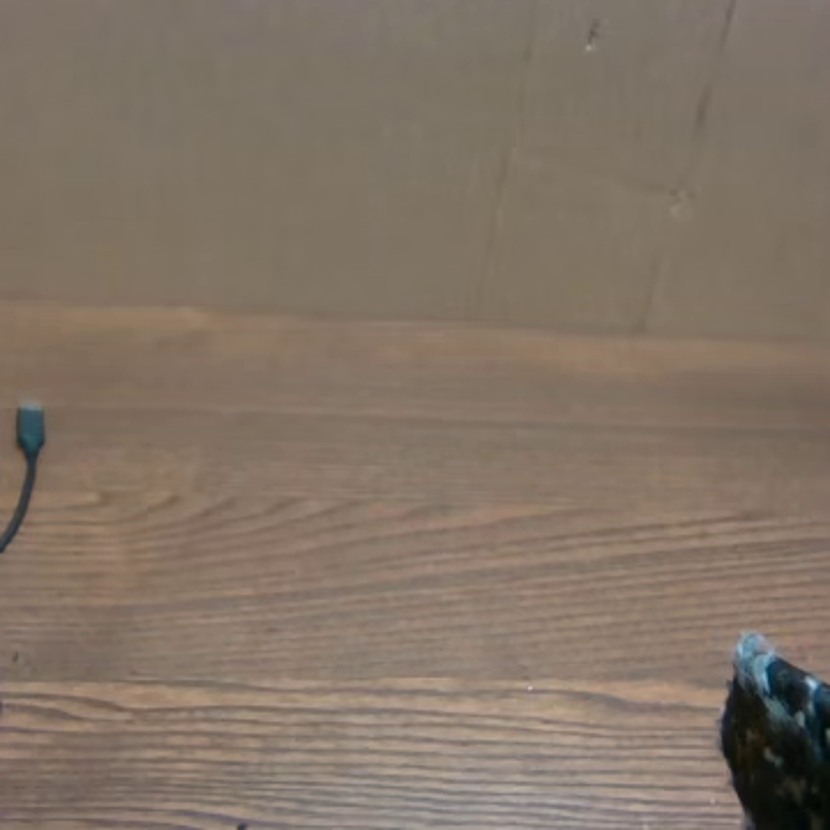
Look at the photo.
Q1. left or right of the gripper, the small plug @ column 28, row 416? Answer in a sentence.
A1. The small plug @ column 28, row 416 lies to the gripper's left.

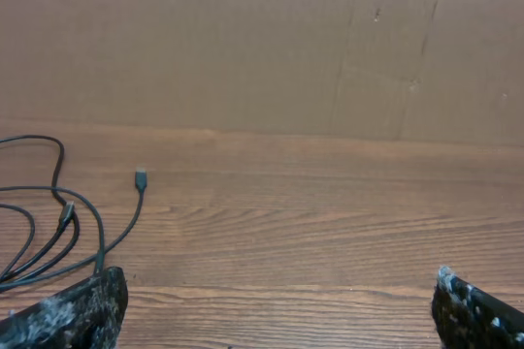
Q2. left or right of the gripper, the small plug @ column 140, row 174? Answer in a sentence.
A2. The small plug @ column 140, row 174 lies to the gripper's left.

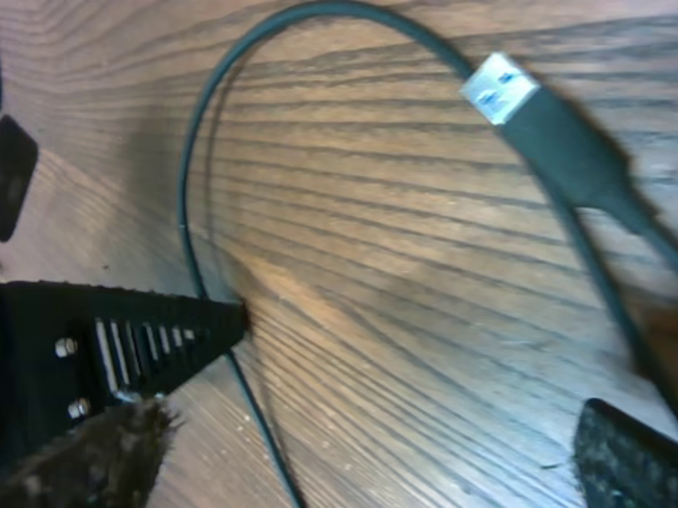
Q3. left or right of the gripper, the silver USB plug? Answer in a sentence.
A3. The silver USB plug lies to the gripper's right.

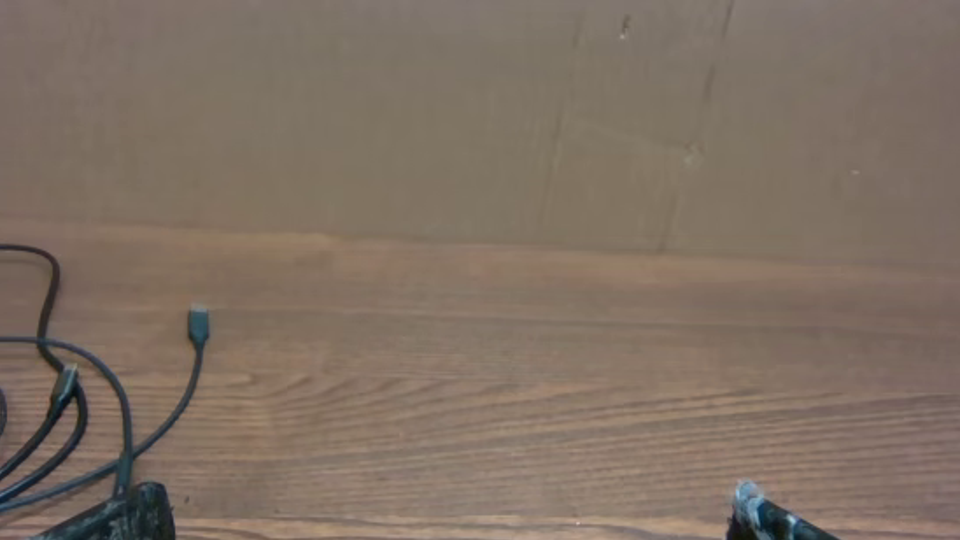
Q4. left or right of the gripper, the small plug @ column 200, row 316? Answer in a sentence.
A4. The small plug @ column 200, row 316 lies to the gripper's left.

